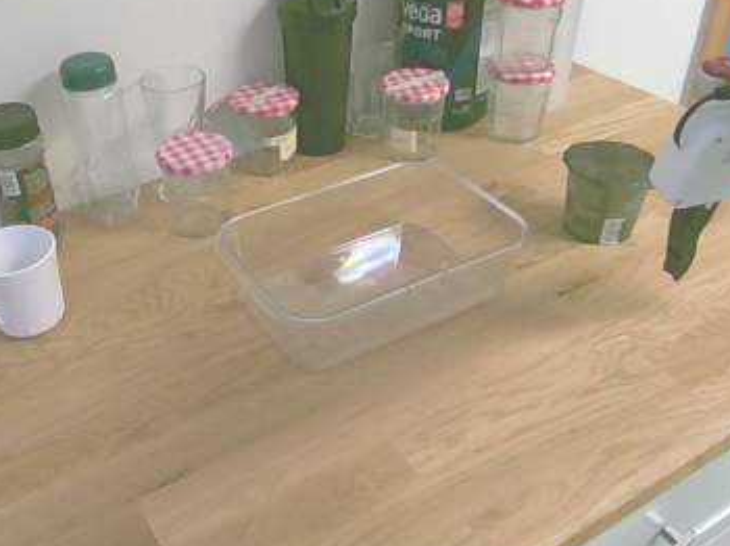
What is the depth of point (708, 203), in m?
0.635
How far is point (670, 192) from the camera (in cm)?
60.9
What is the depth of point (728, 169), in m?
0.602
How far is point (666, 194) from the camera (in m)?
0.612
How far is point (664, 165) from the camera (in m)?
0.610
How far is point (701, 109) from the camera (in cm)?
57.3
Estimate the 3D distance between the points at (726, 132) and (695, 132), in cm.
2.0
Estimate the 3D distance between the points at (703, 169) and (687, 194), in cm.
2.3
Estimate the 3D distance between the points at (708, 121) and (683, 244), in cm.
13.4
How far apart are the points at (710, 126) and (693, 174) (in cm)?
3.8
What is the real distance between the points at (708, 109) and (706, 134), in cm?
1.8
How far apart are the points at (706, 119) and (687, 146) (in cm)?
2.2
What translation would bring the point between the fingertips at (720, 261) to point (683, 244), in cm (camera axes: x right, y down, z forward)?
-5.2, -1.4, -3.6
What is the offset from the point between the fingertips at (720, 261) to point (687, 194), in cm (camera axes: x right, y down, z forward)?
-8.3, -4.9, -10.0
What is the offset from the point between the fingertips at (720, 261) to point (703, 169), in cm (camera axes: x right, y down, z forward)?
-7.8, -6.6, -11.5
